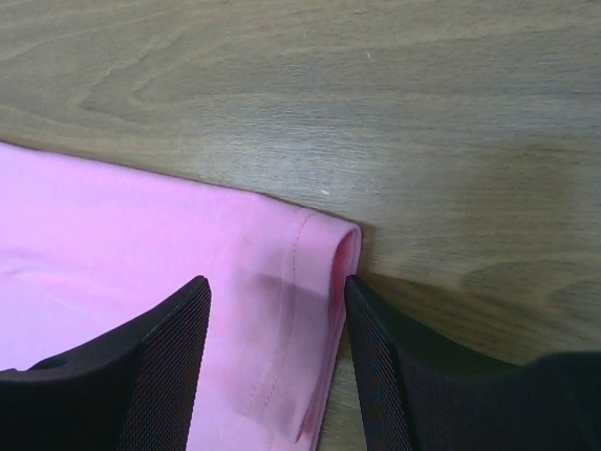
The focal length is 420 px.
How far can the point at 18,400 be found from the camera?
47 millimetres

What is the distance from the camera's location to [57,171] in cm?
22.8

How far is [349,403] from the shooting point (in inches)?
6.32

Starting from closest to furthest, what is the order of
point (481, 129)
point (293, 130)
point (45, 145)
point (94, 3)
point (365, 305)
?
1. point (365, 305)
2. point (481, 129)
3. point (293, 130)
4. point (94, 3)
5. point (45, 145)

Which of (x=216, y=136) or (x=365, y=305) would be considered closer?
(x=365, y=305)

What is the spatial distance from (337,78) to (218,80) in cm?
5.6

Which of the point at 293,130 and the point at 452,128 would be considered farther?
the point at 293,130

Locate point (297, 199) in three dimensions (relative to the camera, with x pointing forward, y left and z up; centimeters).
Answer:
(16.7, 0.1, 1.0)

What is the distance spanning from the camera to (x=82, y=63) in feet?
0.72

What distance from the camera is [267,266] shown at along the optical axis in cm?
17.1

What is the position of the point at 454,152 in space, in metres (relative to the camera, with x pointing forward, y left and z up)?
(0.140, -0.052, 0.024)

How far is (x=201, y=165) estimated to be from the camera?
18.7 centimetres

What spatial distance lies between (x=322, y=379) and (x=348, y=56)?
0.12 meters

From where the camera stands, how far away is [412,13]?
0.14 m

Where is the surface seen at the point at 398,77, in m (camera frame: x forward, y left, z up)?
(0.147, -0.034, 0.052)

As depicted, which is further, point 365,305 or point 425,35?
point 425,35

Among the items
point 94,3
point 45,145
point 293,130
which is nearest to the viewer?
point 293,130

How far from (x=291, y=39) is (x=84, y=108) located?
12.6 cm

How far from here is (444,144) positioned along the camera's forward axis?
14.2 centimetres

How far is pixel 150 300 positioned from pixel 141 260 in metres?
0.02

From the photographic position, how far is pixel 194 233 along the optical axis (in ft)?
0.62

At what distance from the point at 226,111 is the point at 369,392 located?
12.9 centimetres

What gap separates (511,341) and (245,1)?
164 millimetres
